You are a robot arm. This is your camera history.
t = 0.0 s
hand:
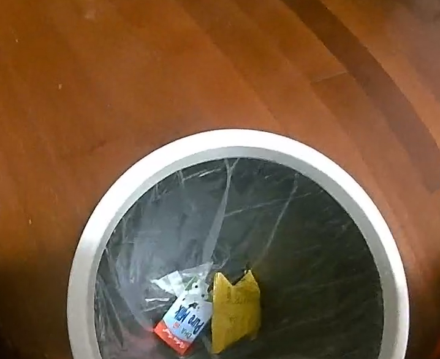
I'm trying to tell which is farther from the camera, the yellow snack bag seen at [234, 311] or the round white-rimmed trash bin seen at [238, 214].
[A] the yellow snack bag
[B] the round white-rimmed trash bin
[A] the yellow snack bag
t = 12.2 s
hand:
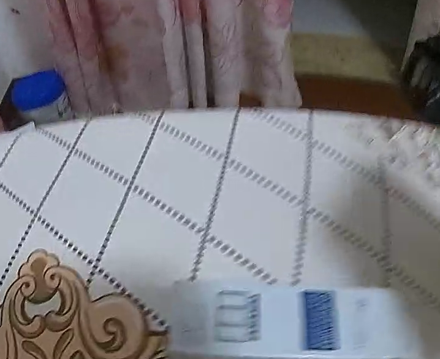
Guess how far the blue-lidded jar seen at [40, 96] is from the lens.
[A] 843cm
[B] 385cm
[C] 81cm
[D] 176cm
[C] 81cm
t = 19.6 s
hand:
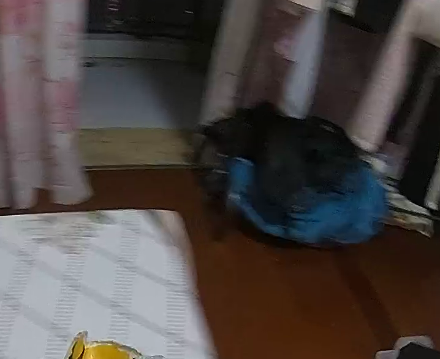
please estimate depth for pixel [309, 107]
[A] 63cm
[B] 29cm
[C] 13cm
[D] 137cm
[D] 137cm
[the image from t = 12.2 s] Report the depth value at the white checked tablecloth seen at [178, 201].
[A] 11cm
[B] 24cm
[B] 24cm
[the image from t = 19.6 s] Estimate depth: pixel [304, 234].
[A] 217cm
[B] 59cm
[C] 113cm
[C] 113cm
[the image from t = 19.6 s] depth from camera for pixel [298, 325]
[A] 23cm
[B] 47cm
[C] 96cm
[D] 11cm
[C] 96cm
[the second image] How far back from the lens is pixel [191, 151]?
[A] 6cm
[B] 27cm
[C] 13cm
[B] 27cm
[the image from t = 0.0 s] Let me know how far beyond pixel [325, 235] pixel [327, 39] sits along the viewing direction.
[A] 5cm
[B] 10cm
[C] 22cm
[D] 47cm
[D] 47cm
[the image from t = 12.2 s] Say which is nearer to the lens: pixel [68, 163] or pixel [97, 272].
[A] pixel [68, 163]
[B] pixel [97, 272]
[B] pixel [97, 272]
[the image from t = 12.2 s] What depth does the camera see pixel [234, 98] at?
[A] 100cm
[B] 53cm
[A] 100cm
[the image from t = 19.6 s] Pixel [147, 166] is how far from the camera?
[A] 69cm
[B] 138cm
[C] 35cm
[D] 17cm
[B] 138cm
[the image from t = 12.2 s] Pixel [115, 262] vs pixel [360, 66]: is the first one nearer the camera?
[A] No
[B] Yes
[B] Yes
